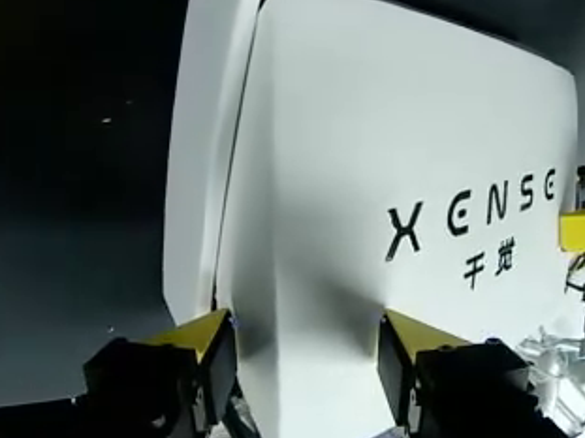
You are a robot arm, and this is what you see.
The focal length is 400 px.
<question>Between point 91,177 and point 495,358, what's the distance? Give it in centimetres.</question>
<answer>Estimated: 13 centimetres.</answer>
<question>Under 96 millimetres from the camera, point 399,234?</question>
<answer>No.</answer>
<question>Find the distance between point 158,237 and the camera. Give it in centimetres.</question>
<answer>I'd estimate 15 centimetres.</answer>
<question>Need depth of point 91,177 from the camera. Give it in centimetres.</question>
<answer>It's 12 centimetres away.</answer>
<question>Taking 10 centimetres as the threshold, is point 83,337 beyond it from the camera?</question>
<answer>Yes.</answer>
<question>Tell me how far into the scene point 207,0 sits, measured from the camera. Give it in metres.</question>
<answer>The camera is 0.09 metres from point 207,0.</answer>
